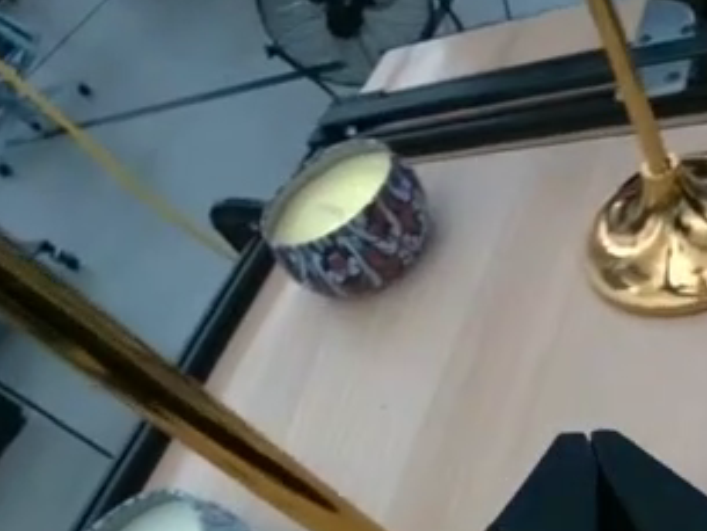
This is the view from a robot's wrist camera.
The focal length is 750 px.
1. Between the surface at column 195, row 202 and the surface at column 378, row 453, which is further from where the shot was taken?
the surface at column 195, row 202
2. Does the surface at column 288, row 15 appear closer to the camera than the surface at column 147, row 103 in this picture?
yep
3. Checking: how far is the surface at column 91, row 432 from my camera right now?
2.35 m
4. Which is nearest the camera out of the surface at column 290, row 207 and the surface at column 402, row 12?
the surface at column 290, row 207
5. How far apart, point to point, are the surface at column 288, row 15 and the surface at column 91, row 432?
1.49 m
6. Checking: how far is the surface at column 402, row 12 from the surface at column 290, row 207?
2.51 m
